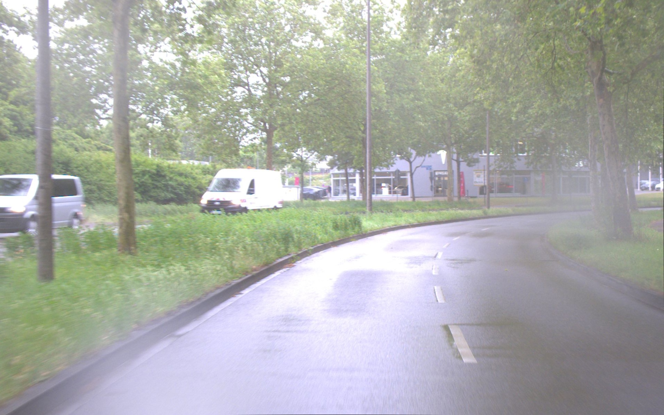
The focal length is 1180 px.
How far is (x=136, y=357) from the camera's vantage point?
10298 mm

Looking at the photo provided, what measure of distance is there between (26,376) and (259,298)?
26.1 ft

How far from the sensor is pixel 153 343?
11.0 m

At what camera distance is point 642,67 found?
32.3 m

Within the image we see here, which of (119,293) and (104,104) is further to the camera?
(104,104)

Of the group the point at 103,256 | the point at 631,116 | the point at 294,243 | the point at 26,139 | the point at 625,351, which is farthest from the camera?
the point at 26,139

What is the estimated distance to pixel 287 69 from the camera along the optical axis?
66201 millimetres

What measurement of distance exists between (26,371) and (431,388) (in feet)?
10.1

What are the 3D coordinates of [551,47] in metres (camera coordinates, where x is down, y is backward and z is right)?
(-5.10, -39.11, 7.30)

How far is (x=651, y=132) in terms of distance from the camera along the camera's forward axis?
44825mm

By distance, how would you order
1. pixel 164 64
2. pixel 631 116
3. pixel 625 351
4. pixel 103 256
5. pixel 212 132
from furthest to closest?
pixel 212 132 > pixel 164 64 > pixel 631 116 > pixel 103 256 > pixel 625 351

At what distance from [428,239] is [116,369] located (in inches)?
1037

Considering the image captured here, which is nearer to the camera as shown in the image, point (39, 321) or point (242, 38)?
point (39, 321)

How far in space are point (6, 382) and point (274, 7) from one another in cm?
5997

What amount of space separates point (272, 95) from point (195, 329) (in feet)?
199

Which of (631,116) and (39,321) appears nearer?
(39,321)

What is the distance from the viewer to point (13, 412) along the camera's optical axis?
737cm

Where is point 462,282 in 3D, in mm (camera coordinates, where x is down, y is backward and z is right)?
(1319, -20014, 2249)

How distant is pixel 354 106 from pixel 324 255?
45001mm

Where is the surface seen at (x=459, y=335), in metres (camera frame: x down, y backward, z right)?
(1.44, -12.99, 1.42)

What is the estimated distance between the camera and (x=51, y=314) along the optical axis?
11246 mm

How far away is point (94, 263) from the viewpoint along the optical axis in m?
19.0

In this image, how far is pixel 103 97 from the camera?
51.7 m
